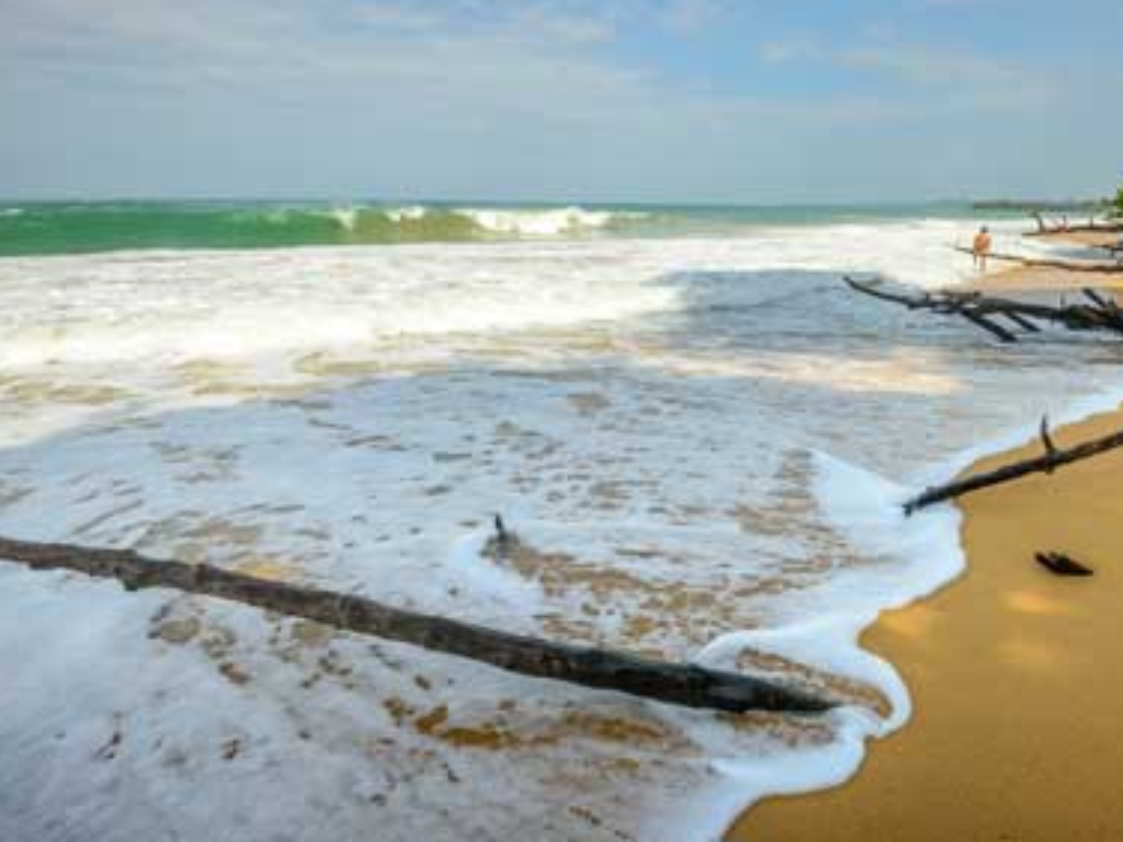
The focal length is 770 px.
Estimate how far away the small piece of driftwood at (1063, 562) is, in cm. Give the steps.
Edges: (1033, 555), (1092, 575)
Real size: about 22.5 cm
Apparent size = sqrt((1092 - 1033)^2 + (575 - 555)^2) = 62 px
Depth = focal length * real size / apparent size = 770 * 22.5 / 62 = 279.4 cm
